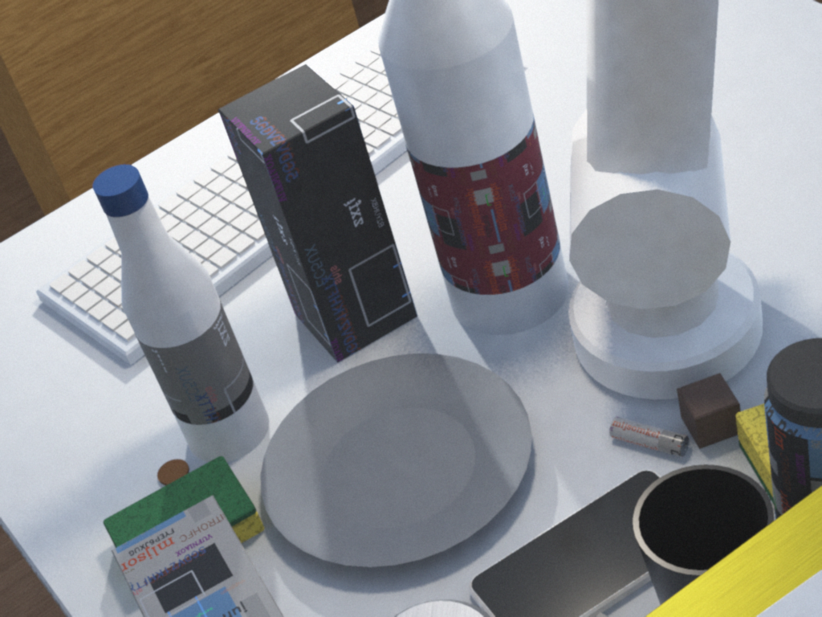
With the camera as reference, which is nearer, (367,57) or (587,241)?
(587,241)

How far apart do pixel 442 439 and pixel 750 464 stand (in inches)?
8.03

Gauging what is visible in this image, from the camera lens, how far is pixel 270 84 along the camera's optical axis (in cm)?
104.2

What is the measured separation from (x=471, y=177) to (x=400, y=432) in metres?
0.182

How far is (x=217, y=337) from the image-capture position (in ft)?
3.306

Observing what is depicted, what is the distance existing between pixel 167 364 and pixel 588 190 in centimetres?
29.6

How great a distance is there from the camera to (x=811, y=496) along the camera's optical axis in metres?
0.770

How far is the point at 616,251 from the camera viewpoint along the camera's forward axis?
945 millimetres

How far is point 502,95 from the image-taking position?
971 millimetres

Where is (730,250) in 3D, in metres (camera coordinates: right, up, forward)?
(0.231, 0.042, 1.111)

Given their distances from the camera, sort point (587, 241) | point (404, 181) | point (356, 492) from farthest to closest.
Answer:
point (404, 181), point (356, 492), point (587, 241)

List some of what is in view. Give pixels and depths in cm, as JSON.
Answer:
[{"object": "battery", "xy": [649, 436], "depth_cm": 98.4}, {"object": "bottle", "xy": [181, 325], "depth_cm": 98.3}]

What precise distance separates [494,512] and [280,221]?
24.6cm

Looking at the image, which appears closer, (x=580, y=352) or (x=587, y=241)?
(x=587, y=241)

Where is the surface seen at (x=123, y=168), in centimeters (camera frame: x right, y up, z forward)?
(-17.7, 8.6, 94.5)

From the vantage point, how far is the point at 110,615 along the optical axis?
0.993m

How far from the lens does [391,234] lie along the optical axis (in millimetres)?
1078

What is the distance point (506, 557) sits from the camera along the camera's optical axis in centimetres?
94.5
